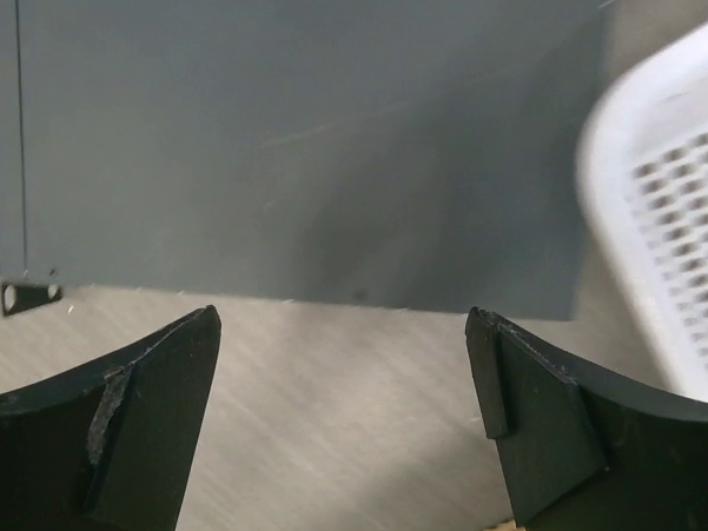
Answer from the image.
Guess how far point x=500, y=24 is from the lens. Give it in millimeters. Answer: 201 millimeters
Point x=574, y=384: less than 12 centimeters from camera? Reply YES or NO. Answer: YES
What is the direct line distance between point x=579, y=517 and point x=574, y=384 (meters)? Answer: 0.023 meters
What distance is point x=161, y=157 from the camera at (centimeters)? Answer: 21.9 centimeters
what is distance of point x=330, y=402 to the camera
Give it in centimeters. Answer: 27.3 centimeters
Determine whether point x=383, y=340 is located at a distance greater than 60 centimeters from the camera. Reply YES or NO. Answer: NO
